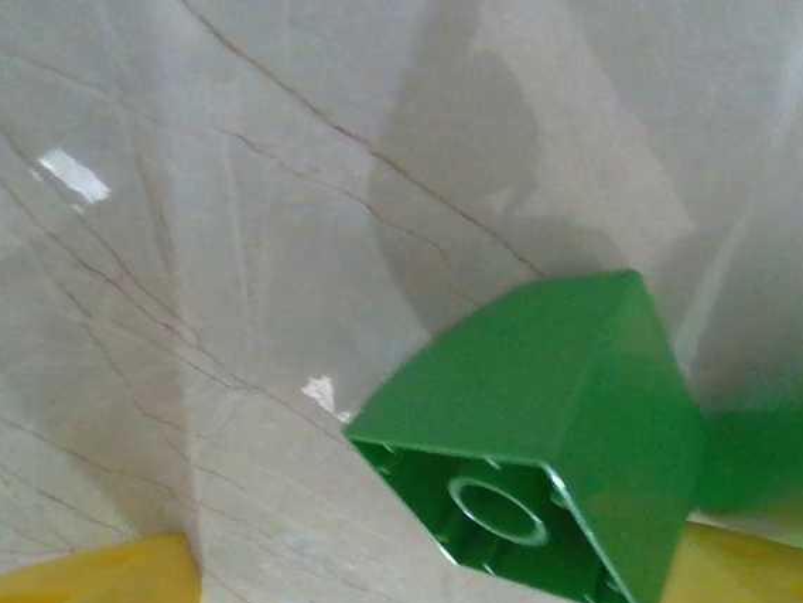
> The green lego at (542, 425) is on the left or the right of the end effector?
right
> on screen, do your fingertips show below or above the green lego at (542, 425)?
below
